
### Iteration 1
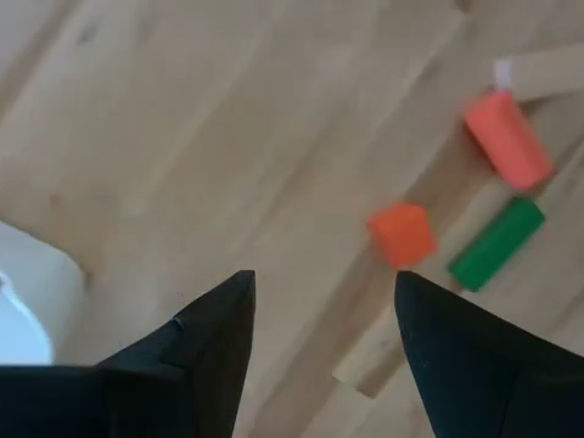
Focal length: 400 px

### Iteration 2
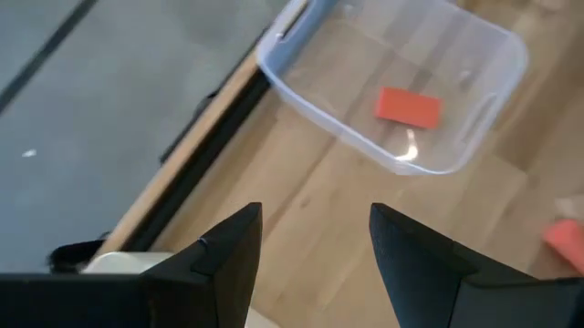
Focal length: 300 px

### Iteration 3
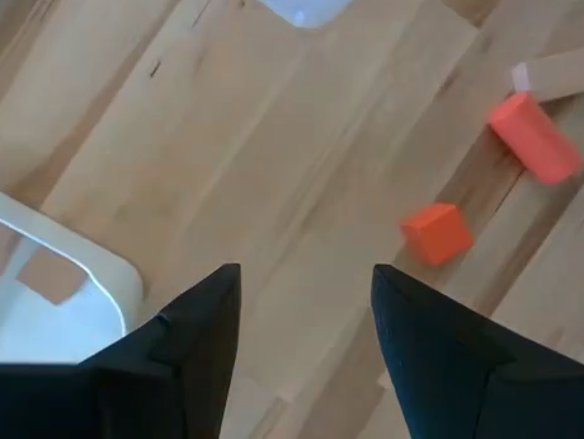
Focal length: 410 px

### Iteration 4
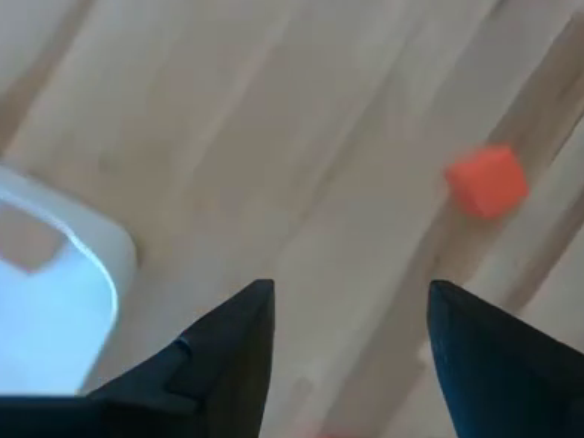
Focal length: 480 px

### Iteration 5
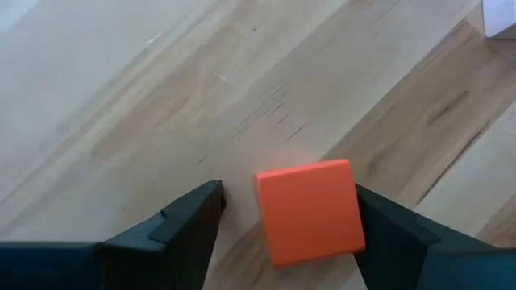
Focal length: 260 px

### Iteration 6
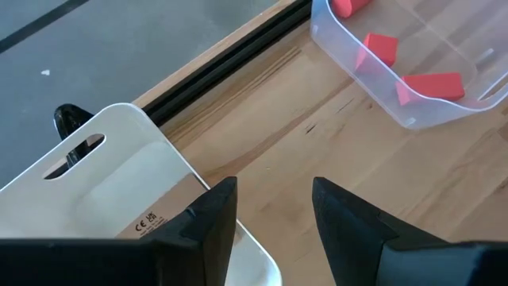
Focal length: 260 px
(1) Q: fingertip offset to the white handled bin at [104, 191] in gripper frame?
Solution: Shift 6.6 in left, 3.2 in down and 5.4 in forward.
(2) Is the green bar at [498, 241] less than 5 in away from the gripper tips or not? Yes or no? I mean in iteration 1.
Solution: No.
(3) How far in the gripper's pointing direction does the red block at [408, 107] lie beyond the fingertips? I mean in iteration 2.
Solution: The red block at [408, 107] is 8.3 in ahead.
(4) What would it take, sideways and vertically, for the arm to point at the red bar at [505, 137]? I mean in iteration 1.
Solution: The move is 4.8 in right and 0.8 in up.
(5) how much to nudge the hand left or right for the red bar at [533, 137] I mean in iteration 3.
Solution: 6.3 in right, more or less.
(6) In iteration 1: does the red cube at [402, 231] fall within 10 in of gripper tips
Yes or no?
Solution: Yes.
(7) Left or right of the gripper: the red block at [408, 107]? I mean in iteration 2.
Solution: The red block at [408, 107]? right.
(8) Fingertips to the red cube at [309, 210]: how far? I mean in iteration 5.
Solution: Something like 1.2 in.
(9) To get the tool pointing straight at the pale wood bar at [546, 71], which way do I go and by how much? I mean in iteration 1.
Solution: Approximately 6.0 in right and 2.4 in up.
